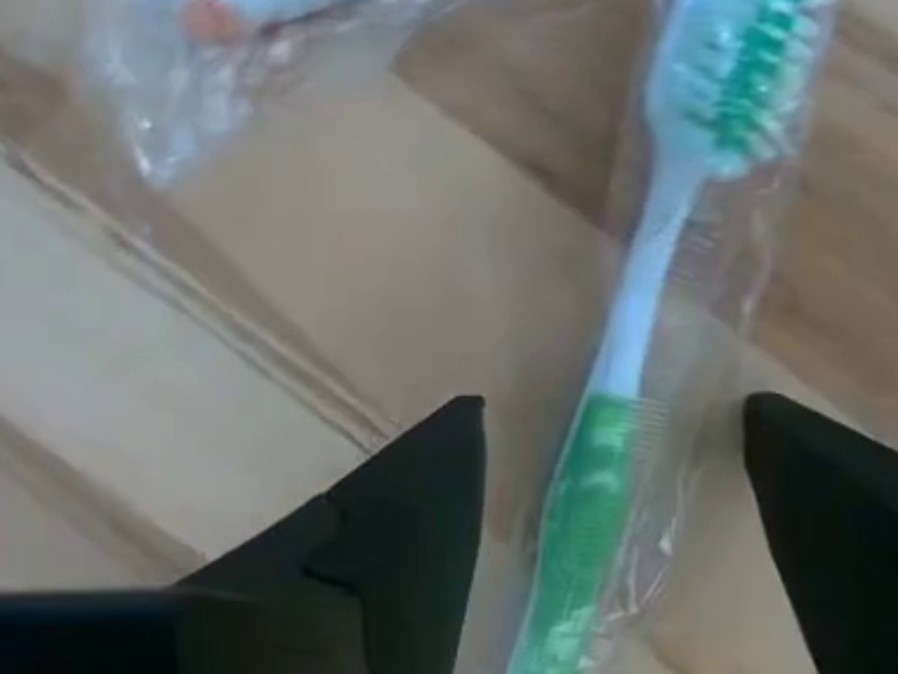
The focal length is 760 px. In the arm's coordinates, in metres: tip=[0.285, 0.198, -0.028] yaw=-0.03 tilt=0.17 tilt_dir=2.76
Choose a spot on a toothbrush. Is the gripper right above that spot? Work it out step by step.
Toothbrush: at (741, 41)
Going straight down, the gripper lands at: (633, 417)
Offset right in the picture ≈ 0.010 m
Offset up in the picture ≈ 0.051 m
Picture right, in the arm's axes = (cos(yaw), sin(yaw)) = (cos(-0.03), sin(-0.03)) = (1.000, -0.030)
Picture up, in the arm's axes = (-sin(yaw), cos(yaw)) = (0.030, 1.000)
Move = offset right · picture right + offset up · picture up = 0.010 · (1.000, -0.030) + 0.051 · (0.030, 1.000) = (0.012, 0.051) m
New position = tip + move = (0.285, 0.198) + (0.012, 0.051) = (0.297, 0.249) m
Distance to move = √(0.012² + 0.051²) = 0.052 m
Lined up (within 0.02 m)? 0.052 ≥ 0.02, so no
